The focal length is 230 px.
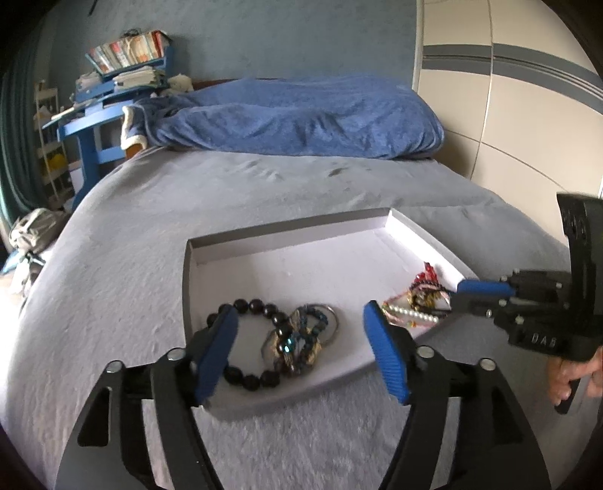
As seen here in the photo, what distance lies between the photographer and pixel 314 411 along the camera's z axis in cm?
13.7

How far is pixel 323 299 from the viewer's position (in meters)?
0.23

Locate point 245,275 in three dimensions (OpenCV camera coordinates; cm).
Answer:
(-6.1, 2.9, 25.0)

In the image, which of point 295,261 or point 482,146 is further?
point 482,146

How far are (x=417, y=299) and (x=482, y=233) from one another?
0.31 metres

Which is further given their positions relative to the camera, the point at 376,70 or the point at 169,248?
the point at 376,70

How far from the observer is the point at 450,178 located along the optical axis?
0.71m

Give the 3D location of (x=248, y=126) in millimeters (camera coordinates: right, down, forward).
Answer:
(-200, -463, 778)

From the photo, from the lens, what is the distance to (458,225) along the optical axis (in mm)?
402

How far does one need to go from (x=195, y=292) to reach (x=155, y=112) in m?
0.90

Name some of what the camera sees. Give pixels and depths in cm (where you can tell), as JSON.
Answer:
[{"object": "black bead bracelet", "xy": [249, 305]}, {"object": "metal ring", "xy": [336, 328]}, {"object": "grey bedspread", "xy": [189, 211], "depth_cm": 36.9}, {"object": "blue blanket", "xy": [302, 117], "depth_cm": 80.1}, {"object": "shallow white tray", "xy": [294, 241], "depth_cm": 29.6}, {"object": "pearl strand", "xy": [411, 314]}]

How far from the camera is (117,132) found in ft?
3.73

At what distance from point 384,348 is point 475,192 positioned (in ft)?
2.67

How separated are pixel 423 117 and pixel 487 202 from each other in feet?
1.64

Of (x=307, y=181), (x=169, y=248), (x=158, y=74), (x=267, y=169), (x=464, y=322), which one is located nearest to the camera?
(x=464, y=322)

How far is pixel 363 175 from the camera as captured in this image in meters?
0.60

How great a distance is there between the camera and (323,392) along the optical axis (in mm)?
149

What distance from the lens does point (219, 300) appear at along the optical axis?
21.7 centimetres
